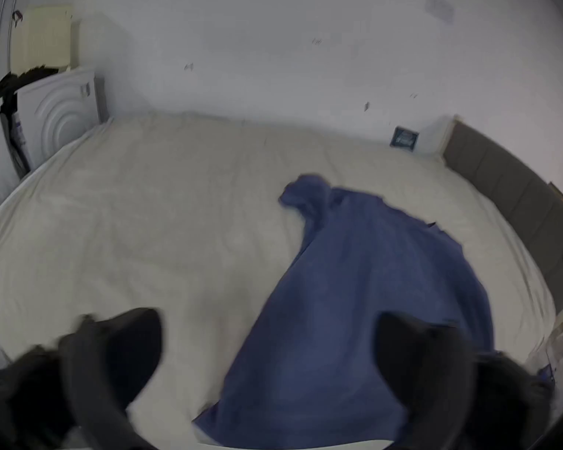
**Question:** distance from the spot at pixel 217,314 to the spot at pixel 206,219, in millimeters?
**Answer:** Around 188 millimetres.

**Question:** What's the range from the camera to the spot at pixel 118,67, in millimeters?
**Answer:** It's roughly 741 millimetres from the lens.

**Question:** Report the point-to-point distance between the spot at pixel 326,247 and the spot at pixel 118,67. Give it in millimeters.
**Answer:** 1459 millimetres or so.

